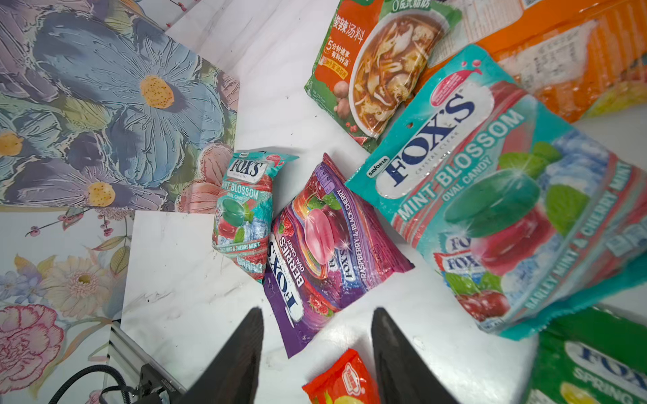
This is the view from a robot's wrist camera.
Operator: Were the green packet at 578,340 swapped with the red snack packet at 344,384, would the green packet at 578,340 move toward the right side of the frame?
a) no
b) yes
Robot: a) no
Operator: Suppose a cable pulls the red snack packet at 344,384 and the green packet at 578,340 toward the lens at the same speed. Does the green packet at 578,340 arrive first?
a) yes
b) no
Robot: a) yes
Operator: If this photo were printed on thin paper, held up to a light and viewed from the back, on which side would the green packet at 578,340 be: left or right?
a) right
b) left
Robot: b) left
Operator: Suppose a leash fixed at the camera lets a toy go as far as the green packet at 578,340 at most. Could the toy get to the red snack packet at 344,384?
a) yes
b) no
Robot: b) no
